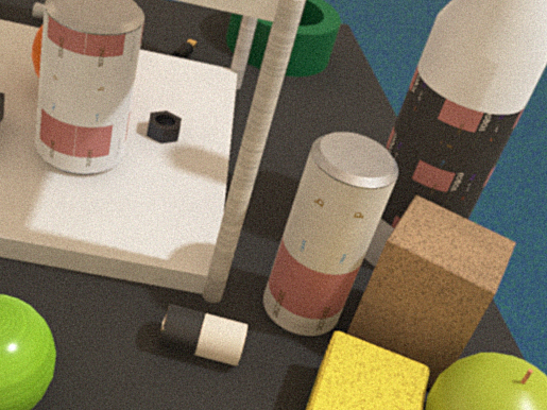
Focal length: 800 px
lens-to-nut at (164, 126) distance (inches): 25
the spot at (362, 343) distance from lens (inches): 19
depth to the box at (431, 286) (inches): 19
the nut at (164, 126) / the can at (86, 78) distance (inches): 4
camera proximity the spot at (481, 211) vs the can at (86, 78): can at (86, 78)
